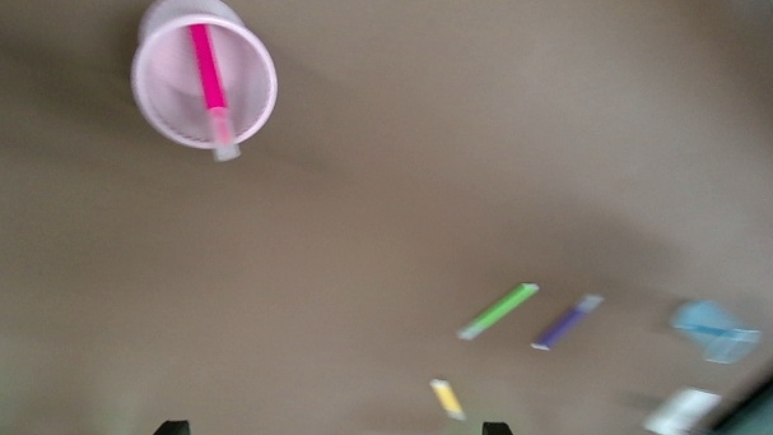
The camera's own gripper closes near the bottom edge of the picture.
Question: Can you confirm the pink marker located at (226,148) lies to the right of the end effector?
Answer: No

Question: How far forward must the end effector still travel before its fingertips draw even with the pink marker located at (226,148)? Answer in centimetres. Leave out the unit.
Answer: 20.0

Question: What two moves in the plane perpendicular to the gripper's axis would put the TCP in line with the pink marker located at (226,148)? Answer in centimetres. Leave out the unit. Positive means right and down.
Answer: (-9.3, -11.5)

